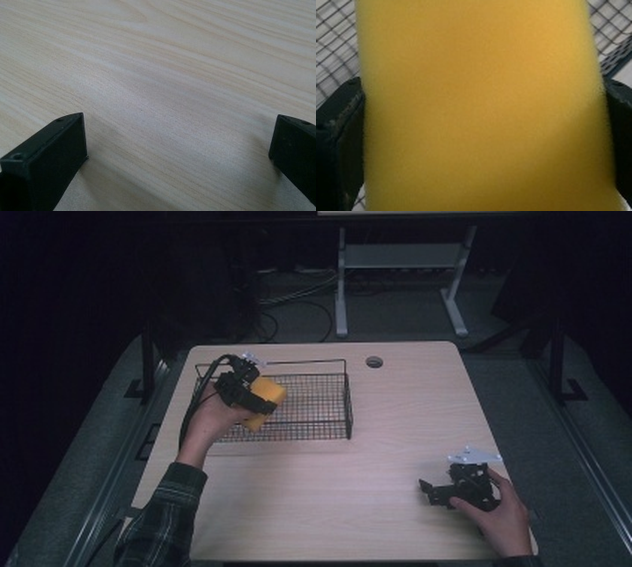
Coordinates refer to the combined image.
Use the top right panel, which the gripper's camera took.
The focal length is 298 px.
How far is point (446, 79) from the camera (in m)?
0.083
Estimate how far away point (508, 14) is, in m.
0.086
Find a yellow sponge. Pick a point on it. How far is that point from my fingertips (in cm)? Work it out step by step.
Where the fingertips would meet: pixel (479, 92), depth ~ 11.4 cm
Yellow sponge: pixel (481, 107), depth ~ 8.2 cm
Forward = object depth - fingertip depth = 8.2 - 11.4 = -3.2 cm
Right of the fingertips ~ -0.2 cm
Down from the fingertips ~ 0.2 cm
Straight-line distance = sqrt(forward**2 + right**2 + down**2) = sqrt((-3.2)**2 + (-0.2)**2 + 0.2**2) = 3.2 cm
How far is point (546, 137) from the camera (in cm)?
8.1
